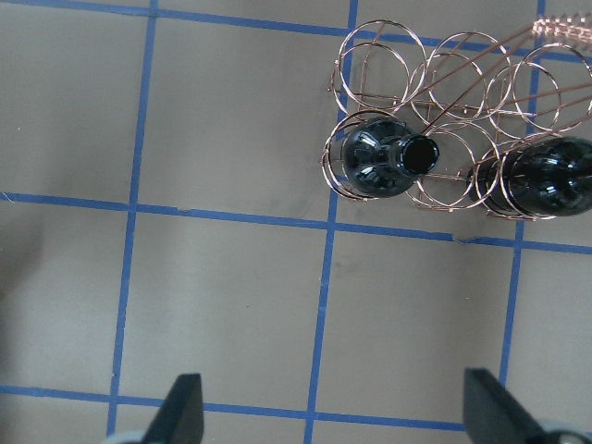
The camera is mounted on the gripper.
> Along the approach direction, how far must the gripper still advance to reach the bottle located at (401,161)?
~130 mm
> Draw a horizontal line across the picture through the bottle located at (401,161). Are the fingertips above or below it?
Below
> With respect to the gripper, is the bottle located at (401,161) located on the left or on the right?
Right
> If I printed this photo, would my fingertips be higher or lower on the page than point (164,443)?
Higher
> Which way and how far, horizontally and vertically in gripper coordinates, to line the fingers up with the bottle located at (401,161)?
Right by 55 mm, then up by 83 mm
